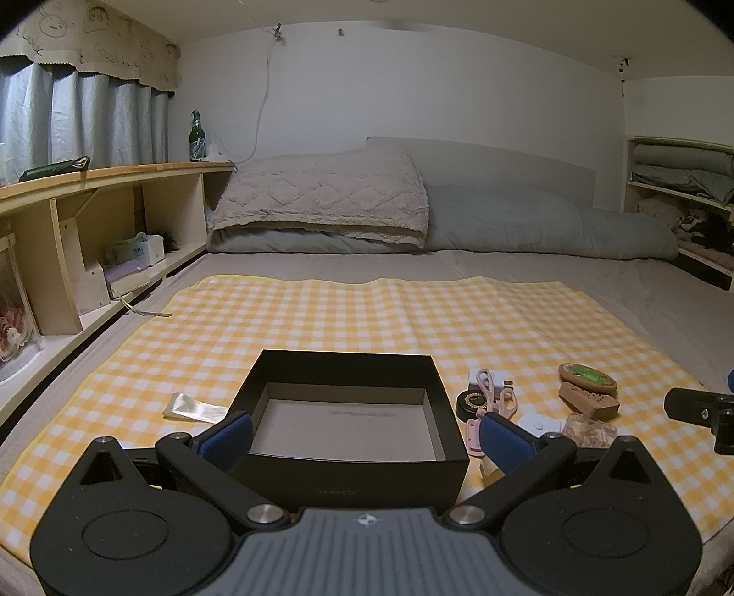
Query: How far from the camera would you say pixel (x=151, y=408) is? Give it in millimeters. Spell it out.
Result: three hundred forty-one millimetres
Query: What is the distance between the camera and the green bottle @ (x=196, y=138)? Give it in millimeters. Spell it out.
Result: one thousand eighty-seven millimetres
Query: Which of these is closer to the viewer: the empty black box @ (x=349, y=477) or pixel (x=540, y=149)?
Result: the empty black box @ (x=349, y=477)
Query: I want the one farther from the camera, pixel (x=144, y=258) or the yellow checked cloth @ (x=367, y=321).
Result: pixel (x=144, y=258)
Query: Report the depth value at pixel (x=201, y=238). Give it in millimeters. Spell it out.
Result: one thousand eleven millimetres
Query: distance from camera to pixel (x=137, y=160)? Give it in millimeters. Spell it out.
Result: nine hundred fifteen millimetres
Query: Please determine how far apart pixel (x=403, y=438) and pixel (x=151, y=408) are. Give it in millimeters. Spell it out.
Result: two hundred ninety-three millimetres
